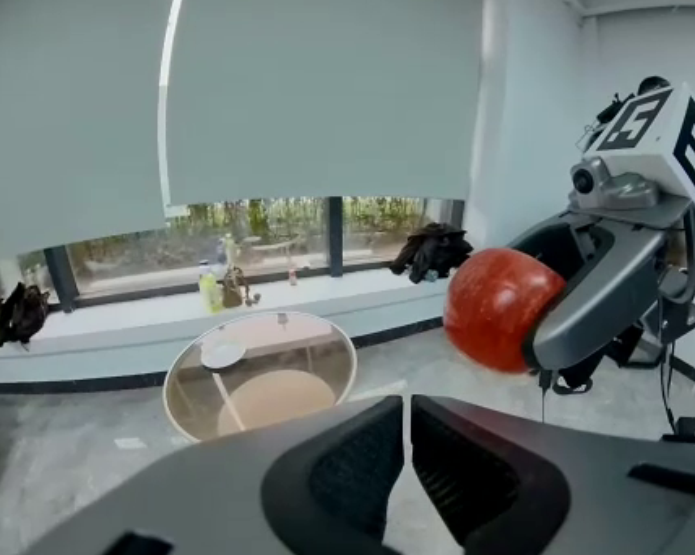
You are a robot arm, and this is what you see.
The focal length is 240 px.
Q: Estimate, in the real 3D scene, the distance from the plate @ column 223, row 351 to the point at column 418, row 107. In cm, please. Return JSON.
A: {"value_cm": 165.7}
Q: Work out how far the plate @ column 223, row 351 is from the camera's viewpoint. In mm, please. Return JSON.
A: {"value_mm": 883}
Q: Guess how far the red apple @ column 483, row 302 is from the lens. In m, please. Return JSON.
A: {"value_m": 0.108}
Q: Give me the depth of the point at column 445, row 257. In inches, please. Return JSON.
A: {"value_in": 63.8}
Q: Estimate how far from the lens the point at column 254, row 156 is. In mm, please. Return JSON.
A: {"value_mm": 1240}
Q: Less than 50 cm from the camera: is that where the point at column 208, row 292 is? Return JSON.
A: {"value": false}
